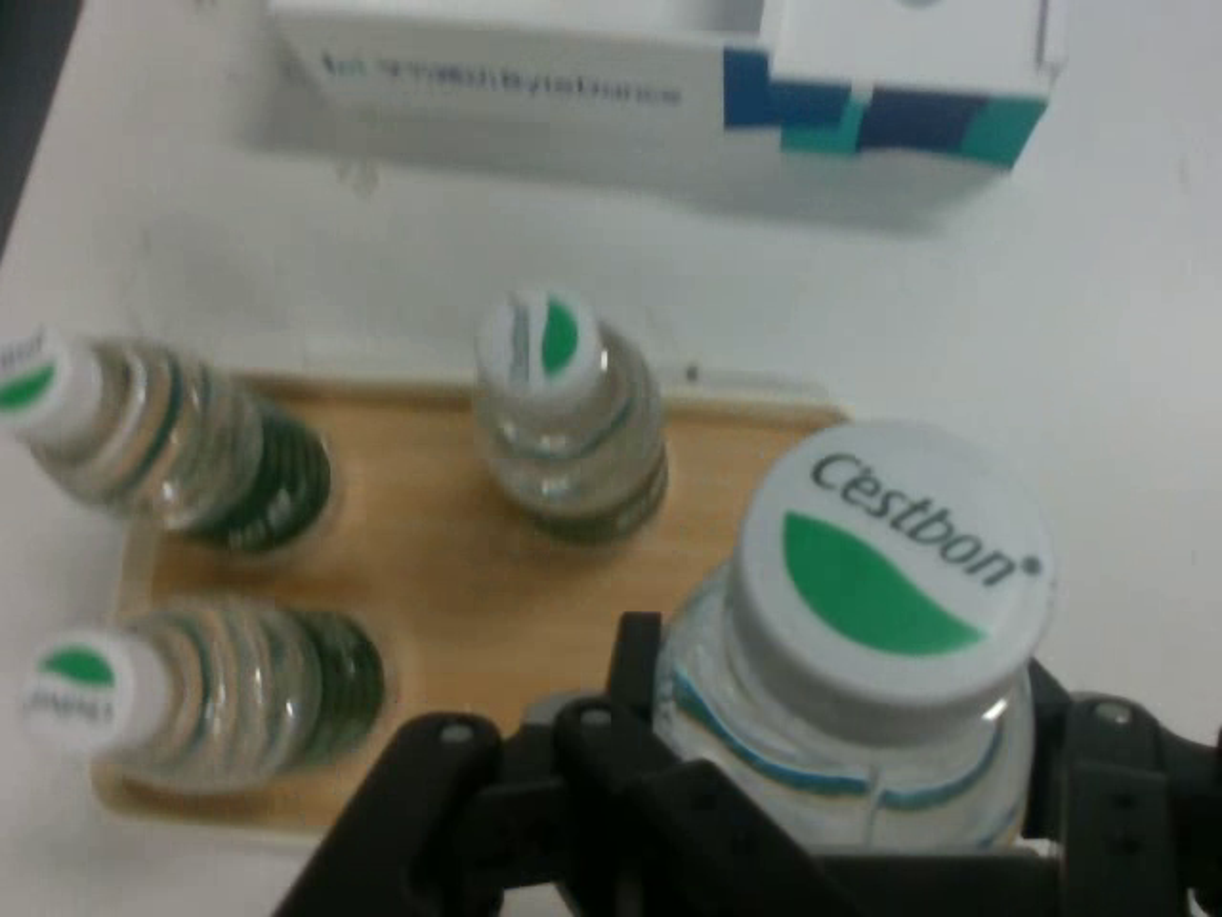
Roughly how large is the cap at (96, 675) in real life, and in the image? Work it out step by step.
Physical span ≈ 3.0 cm
Endpoints: (96, 631), (96, 753)
Span in the image = 753 − 631 = 122 px
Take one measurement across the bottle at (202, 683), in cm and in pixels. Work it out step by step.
Physical span ≈ 5.7 cm
Endpoints: (202, 597), (202, 793)
Span in the image = 793 − 597 = 196 px
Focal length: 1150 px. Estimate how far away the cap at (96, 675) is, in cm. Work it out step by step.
Depth = focal length × physical span ÷ span in the image = 1150 × 3.0 ÷ 122 = 28.3 cm
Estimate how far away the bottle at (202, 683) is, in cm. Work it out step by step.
Depth = focal length × physical span ÷ span in the image = 1150 × 5.7 ÷ 196 = 33.4 cm
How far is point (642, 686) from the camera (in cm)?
14.5
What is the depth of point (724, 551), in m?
0.461
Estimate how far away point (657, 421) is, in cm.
36.0
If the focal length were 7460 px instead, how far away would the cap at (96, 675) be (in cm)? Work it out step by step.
Depth = focal length × physical span ÷ span in the image = 7460 × 3.0 ÷ 122 = 183.4 cm
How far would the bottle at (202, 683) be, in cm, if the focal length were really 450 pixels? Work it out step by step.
Depth = focal length × physical span ÷ span in the image = 450 × 5.7 ÷ 196 = 13.1 cm
